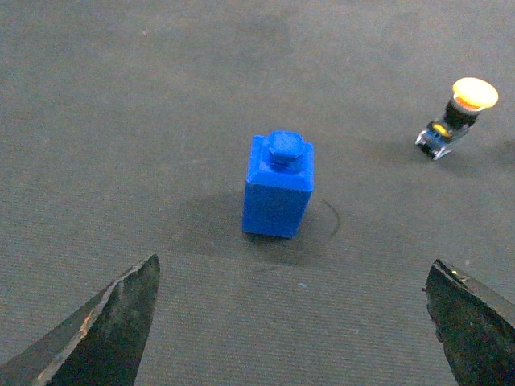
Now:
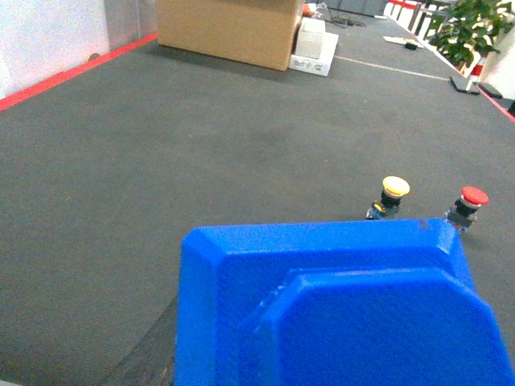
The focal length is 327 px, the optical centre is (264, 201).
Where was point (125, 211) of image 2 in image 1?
[48, 167]
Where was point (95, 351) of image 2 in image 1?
out of view
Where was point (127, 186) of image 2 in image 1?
[49, 122]
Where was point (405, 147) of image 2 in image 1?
[450, 32]
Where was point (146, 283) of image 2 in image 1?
[87, 294]
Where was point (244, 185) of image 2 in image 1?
[232, 106]
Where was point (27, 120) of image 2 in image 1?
out of view
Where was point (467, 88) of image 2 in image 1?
out of view
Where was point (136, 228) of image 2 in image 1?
[66, 195]
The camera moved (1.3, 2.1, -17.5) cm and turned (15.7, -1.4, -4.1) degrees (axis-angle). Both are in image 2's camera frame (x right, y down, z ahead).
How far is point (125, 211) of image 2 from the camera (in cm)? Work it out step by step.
Same point in image 1: (48, 167)
Lens distortion: small
Without the rotation = (48, 167) rotated by (-15.7, 1.4, 4.1) degrees = (58, 242)
Shift in x = 58 − 125 = -67 px
Pixels from centre = 58 − 264 = -206 px
Depth = (focal length × move right − pixels from centre × move ahead) / shift = (327 × 1.3 − (-206) × (-17.5)) / (-67) = (425.1 − 3605) / (-67) = -3179.9 / (-67) = 47.5 cm
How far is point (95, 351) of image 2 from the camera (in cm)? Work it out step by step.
Same point in image 1: out of view, so can't triangulate
Depth by eye ≈ 32.3 cm
